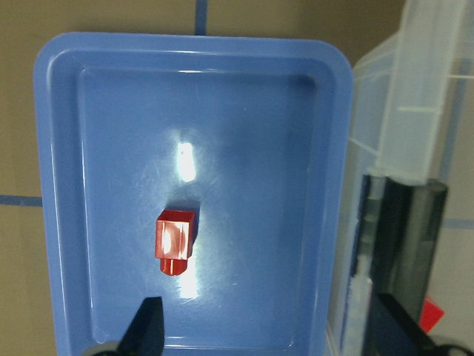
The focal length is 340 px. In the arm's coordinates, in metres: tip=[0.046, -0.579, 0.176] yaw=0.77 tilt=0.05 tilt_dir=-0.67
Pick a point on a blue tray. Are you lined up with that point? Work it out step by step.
Blue tray: pixel (227, 126)
Where the gripper would land: (251, 208)
Error right in the image ≈ -0.022 m
Error up in the image ≈ 0.080 m
Image right, in the arm's axes = (cos(yaw), sin(yaw)) = (cos(0.77), sin(0.77)) = (0.718, 0.696)
Image up, in the arm's axes = (-sin(yaw), cos(yaw)) = (-0.696, 0.718)
Move = error right · image right + error up · image up = -0.022 · (0.718, 0.696) + 0.080 · (-0.696, 0.718) = (-0.071, 0.042) m
Goal = tip + move = (0.046, -0.579) + (-0.071, 0.042) = (-0.025, -0.537) m
Length of the move = √((-0.071)² + 0.042²) = 0.082 m
Lined up (within 0.02 m)? 0.082 ≥ 0.02, so no
